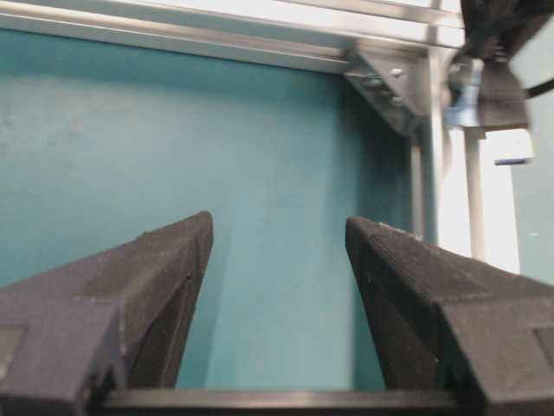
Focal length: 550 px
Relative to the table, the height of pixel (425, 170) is 22 mm.
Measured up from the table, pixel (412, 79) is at 28 mm.
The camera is 209 mm above the table.
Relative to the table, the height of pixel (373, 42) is 30 mm.
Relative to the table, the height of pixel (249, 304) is 0 mm.
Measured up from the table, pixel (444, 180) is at 31 mm.
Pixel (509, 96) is 58 mm above the table.
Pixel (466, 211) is 31 mm above the table.
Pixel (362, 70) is 20 mm above the table.
